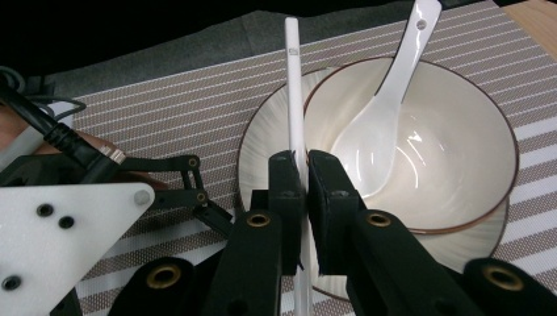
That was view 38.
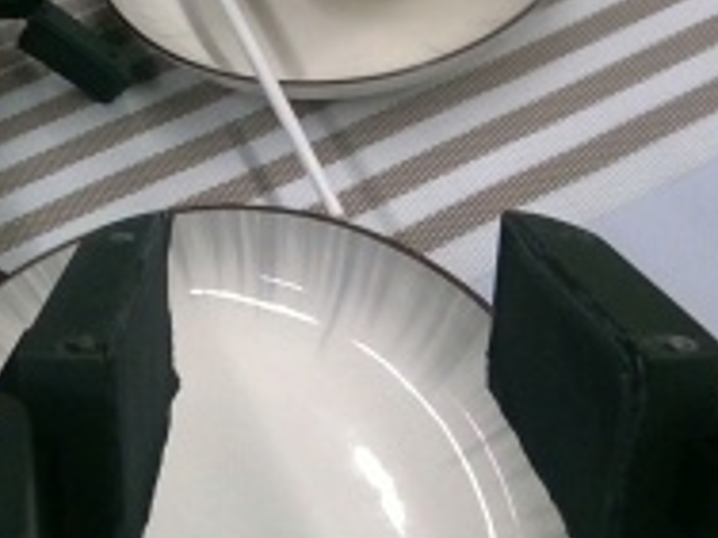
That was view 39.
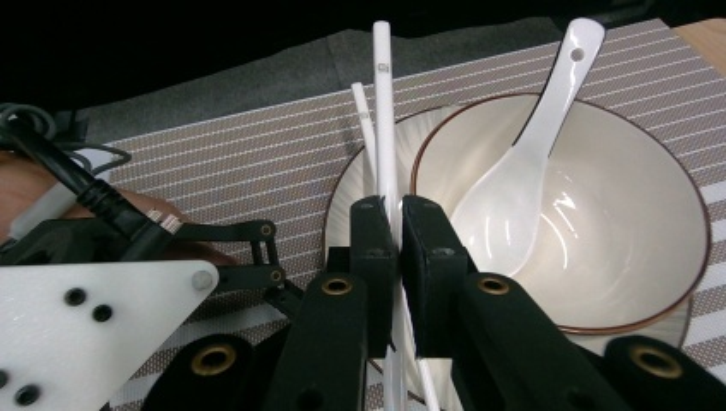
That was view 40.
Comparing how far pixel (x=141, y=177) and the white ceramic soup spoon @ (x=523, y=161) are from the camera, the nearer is the white ceramic soup spoon @ (x=523, y=161).
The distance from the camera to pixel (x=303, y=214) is 24 centimeters.
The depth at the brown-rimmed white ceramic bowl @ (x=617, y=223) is 18 centimeters.
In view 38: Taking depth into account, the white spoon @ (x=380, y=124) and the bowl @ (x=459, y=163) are 5 centimeters apart.
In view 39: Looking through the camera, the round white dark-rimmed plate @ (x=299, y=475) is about 22 centimeters away.
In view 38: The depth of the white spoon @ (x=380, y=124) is 19 centimeters.
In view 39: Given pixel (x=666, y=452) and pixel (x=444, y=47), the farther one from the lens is pixel (x=444, y=47).
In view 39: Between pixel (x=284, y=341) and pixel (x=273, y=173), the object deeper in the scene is pixel (x=273, y=173).
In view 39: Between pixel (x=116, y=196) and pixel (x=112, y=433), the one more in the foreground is pixel (x=112, y=433).
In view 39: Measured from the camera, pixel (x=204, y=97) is 29 centimeters away.
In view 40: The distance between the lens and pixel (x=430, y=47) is 112 centimeters.
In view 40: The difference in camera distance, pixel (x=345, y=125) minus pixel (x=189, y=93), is -84 centimeters.
